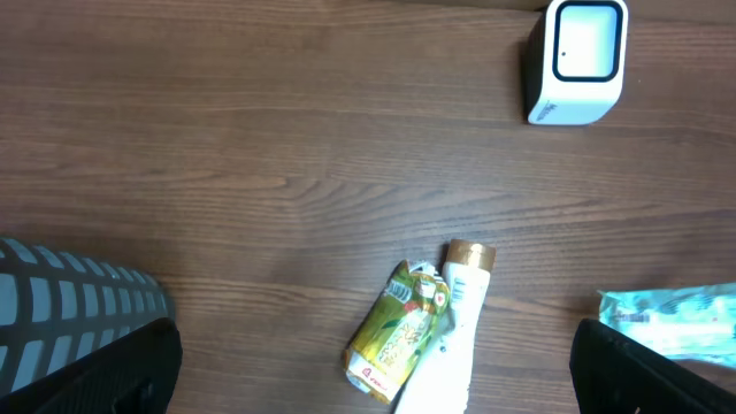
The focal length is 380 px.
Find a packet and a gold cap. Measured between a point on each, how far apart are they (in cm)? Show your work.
Packet: pixel (395, 334), depth ≈ 36.3 cm
Gold cap: pixel (468, 253), depth ≈ 37.7 cm
Gap in the image plane ≈ 10.7 cm
Depth gap = 37.7 - 36.3 = 1.4 cm
Straight-line distance = sqrt(gap in the image plane^2 + depth gap^2) = sqrt(10.7^2 + 1.4^2) = 10.8 cm
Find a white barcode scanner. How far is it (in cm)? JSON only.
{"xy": [576, 45], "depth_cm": 39.8}
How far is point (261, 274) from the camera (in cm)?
41.7
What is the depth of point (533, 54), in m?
0.442
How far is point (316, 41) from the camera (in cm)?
48.0
